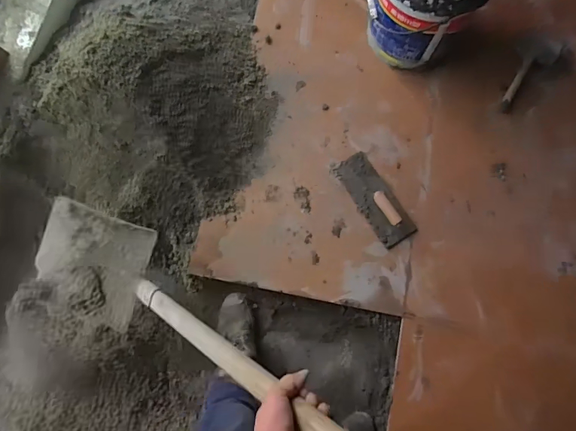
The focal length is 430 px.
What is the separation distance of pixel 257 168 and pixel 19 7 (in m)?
0.800

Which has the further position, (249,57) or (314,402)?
(249,57)

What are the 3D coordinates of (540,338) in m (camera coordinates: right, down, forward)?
(0.730, 0.351, 1.239)

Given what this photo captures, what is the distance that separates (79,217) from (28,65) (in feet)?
1.640

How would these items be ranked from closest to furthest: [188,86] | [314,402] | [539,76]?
[314,402], [188,86], [539,76]

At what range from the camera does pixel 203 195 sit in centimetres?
118.6

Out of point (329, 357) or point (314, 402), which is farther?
point (329, 357)

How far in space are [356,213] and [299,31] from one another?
608mm

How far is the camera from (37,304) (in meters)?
1.000

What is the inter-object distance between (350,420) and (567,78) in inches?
45.98

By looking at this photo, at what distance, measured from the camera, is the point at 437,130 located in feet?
4.004

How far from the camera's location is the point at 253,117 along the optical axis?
1.240m

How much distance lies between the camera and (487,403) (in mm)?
1321

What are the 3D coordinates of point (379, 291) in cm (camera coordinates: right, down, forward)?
(25.2, 20.3, 117.8)

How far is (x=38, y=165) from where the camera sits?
1.197 m

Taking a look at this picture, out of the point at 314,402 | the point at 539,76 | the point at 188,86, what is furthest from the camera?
the point at 539,76

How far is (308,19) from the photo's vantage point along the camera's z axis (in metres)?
1.316

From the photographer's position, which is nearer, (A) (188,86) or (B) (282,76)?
(A) (188,86)

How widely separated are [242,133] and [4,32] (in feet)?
2.327

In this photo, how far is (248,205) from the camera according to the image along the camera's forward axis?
47.84 inches

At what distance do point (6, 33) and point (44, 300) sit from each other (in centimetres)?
75.2

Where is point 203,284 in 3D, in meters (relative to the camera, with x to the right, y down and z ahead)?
(-0.235, 0.192, 1.249)

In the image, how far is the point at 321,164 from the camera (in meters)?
1.233
